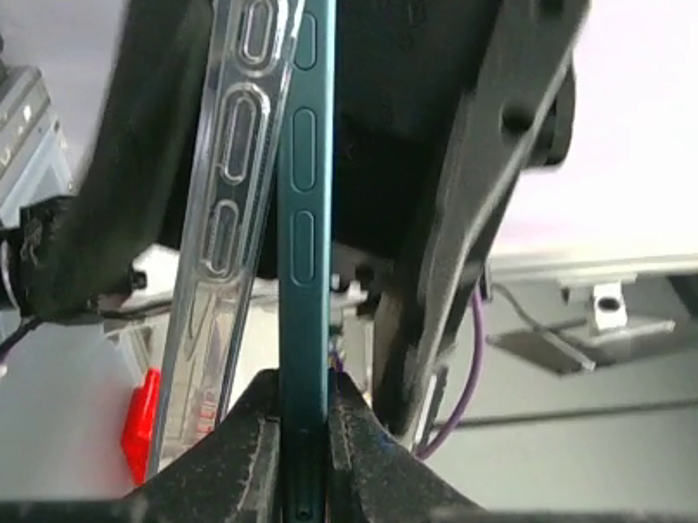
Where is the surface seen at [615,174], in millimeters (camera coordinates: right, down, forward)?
(311, -101, 812)

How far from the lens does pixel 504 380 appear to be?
3.165 meters

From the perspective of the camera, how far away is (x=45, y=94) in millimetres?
712

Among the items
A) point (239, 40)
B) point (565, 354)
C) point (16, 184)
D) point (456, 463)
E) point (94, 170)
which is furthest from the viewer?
point (456, 463)

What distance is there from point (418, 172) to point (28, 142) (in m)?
0.591

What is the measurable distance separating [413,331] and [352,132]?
0.251 feet

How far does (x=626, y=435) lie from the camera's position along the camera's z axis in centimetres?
293.3

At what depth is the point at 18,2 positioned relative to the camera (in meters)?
0.639

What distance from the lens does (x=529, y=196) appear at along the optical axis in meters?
0.829

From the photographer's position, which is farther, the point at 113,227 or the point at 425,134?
the point at 425,134

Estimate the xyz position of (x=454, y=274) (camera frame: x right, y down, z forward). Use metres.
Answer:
(0.021, 0.003, 0.140)

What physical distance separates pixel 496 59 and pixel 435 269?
0.059 metres

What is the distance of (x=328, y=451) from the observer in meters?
0.109

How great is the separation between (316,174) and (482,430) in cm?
303.2

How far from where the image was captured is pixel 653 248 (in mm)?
866

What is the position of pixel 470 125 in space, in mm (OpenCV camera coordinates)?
(27, -31, 158)

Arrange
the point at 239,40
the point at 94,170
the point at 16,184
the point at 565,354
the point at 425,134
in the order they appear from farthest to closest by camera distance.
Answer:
1. the point at 565,354
2. the point at 16,184
3. the point at 425,134
4. the point at 94,170
5. the point at 239,40

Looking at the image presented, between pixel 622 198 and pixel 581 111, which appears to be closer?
pixel 581 111

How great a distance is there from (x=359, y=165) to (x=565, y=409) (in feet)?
10.096

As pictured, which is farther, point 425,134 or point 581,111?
point 581,111

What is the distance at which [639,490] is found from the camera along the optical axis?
2.737 metres

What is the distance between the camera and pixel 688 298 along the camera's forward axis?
3554 millimetres
